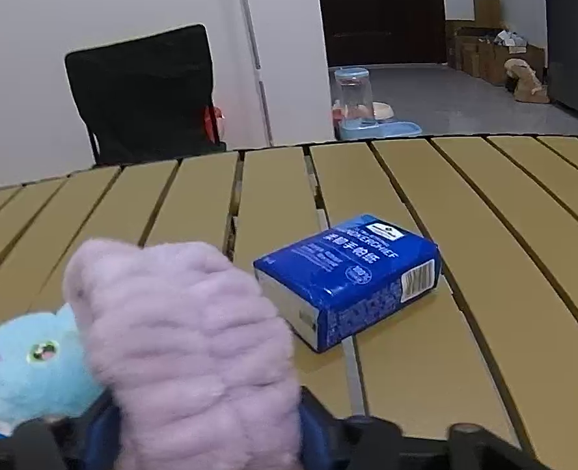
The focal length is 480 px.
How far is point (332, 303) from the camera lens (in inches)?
7.72

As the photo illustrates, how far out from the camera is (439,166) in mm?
389

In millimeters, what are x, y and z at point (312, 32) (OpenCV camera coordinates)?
(94, -668, 1503)

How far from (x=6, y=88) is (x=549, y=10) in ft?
9.234

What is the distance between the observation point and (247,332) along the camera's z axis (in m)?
0.124

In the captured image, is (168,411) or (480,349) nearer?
(168,411)

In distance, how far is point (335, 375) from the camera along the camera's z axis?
0.629 feet

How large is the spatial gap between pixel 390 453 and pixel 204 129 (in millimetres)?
1135

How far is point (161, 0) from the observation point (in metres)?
1.428

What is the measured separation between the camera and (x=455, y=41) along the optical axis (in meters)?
3.482

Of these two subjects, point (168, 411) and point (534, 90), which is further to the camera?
point (534, 90)

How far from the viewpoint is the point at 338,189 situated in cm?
35.9

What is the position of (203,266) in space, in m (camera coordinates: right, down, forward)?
(-0.024, 0.009, 0.136)

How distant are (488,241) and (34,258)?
304 millimetres

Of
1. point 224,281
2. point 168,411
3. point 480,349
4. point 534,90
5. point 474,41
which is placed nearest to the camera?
point 168,411

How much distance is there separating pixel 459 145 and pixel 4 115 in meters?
1.696

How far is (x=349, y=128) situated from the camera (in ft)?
5.582

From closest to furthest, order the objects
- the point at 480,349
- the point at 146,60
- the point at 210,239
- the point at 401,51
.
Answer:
the point at 480,349
the point at 210,239
the point at 146,60
the point at 401,51

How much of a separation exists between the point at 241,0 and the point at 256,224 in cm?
136.3

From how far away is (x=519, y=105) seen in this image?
103.19 inches

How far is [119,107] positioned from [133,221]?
877 millimetres

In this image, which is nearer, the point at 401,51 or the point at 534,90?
the point at 534,90

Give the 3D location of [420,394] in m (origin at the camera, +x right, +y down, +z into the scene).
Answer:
(0.054, 0.061, 0.179)
